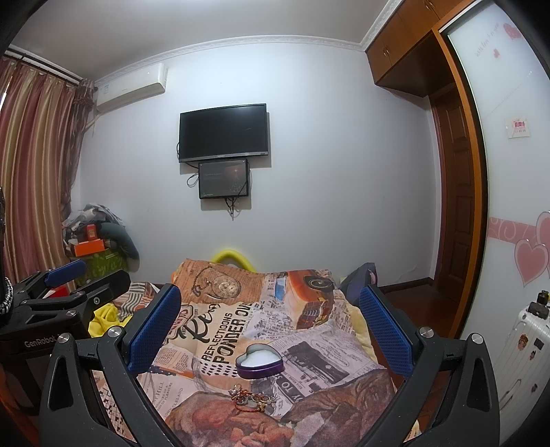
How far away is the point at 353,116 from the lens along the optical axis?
1591 mm

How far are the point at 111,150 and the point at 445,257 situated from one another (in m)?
3.531

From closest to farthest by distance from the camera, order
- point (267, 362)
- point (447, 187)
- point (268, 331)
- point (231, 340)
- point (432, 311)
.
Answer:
point (267, 362)
point (231, 340)
point (268, 331)
point (432, 311)
point (447, 187)

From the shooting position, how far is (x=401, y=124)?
5.217ft

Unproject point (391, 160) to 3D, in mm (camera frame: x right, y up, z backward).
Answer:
(1136, 613, -1642)

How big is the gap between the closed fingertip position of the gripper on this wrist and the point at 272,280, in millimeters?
965

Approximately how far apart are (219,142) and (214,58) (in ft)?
3.093

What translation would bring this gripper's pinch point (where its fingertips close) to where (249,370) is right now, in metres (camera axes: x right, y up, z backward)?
(-0.038, -0.256, -0.234)

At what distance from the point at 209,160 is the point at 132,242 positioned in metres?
1.025

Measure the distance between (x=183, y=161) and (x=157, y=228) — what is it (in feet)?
2.089

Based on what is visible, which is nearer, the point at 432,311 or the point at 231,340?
the point at 231,340

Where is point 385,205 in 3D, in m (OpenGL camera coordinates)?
(1.059, 0.199, -1.699)

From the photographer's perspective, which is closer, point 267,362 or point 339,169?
point 267,362

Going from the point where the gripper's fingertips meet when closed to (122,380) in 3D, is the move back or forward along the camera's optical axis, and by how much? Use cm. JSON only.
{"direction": "back", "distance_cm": 8.6}

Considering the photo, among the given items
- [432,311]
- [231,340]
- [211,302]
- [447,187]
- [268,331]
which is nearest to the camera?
[231,340]

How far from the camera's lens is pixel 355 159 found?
164.5cm

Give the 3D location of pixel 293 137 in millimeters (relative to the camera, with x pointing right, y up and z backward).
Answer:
(209, 731, -1624)

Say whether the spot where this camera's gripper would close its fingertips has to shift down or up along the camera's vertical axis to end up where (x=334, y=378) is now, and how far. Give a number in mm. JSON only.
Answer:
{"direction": "down", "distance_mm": 270}

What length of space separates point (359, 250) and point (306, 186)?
740 mm

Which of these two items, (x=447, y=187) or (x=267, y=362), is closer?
(x=267, y=362)

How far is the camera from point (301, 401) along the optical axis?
0.938 feet

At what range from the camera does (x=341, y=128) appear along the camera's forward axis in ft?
5.274

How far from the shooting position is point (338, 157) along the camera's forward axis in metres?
1.644

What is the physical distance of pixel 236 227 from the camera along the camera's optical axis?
1.724 meters

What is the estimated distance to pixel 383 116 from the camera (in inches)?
62.36

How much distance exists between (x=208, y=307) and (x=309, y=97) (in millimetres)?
1752

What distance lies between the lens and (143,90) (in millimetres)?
1458
